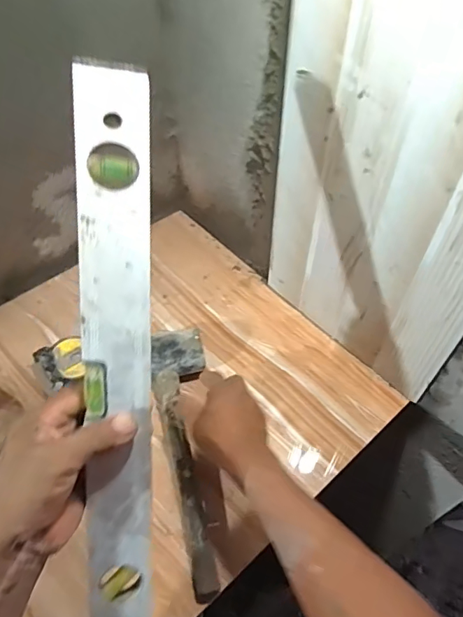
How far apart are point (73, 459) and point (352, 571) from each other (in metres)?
0.235

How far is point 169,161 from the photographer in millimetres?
891

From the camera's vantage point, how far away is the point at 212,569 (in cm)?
52.7

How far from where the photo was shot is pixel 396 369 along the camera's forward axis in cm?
66.1

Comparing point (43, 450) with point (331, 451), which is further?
point (331, 451)

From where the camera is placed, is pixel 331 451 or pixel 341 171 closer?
pixel 341 171

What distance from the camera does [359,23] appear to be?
1.442 feet

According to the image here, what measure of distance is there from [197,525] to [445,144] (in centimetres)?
48.4

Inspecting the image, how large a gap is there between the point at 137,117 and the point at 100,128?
0.027 m

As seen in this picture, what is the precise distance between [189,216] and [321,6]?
52.5 centimetres

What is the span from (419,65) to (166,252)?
21.25 inches

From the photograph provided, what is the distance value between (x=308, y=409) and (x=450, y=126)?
0.409 meters

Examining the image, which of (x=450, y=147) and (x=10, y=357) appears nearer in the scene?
(x=450, y=147)

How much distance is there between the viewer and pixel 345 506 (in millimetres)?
805

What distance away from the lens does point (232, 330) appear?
0.766 metres

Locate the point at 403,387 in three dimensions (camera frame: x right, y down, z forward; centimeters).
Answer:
(25.4, 11.8, 66.8)

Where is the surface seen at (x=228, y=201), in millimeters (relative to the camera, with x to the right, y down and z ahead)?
(-1, -178, 825)

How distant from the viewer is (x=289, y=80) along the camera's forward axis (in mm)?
544

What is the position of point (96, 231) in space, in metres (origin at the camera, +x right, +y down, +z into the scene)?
(-0.095, -0.053, 0.359)

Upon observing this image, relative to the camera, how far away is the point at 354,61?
0.462m

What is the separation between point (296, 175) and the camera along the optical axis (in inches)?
24.12

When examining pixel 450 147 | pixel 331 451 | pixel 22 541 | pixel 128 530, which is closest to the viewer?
pixel 22 541

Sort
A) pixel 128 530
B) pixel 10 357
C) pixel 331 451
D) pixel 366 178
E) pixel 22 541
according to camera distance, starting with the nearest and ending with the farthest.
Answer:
pixel 22 541 < pixel 128 530 < pixel 366 178 < pixel 331 451 < pixel 10 357
